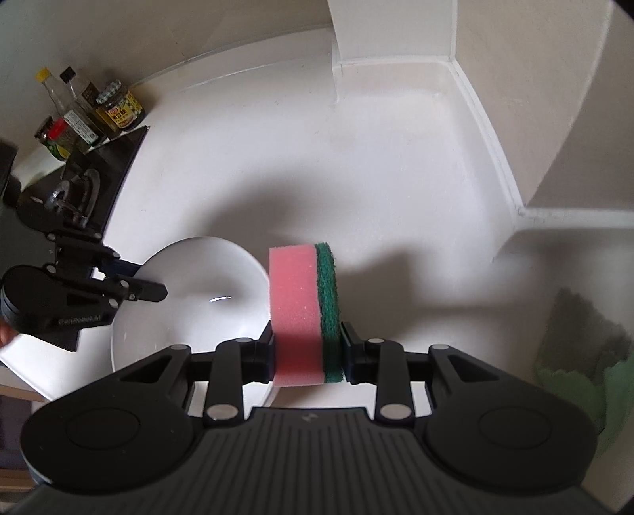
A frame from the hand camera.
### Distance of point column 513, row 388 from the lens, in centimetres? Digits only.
5.6

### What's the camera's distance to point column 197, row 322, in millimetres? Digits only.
241

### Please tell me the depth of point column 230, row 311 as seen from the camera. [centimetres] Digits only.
23.5

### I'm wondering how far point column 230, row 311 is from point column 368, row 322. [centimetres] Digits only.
11.3

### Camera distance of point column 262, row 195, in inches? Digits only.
12.2

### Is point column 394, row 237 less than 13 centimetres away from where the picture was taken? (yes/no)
No

